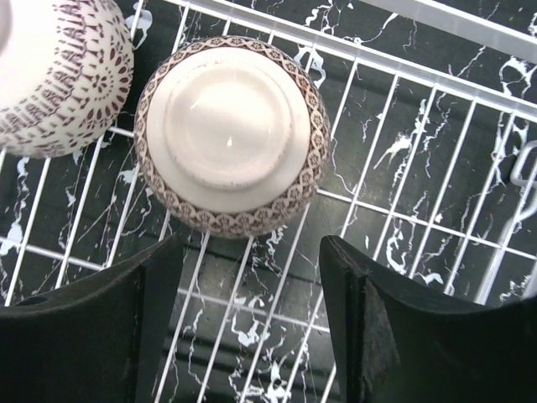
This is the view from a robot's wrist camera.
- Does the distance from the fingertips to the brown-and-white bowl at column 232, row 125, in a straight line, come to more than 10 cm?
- no
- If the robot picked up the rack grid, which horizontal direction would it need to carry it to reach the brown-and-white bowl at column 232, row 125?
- left
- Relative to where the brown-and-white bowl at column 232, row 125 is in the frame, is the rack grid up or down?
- up
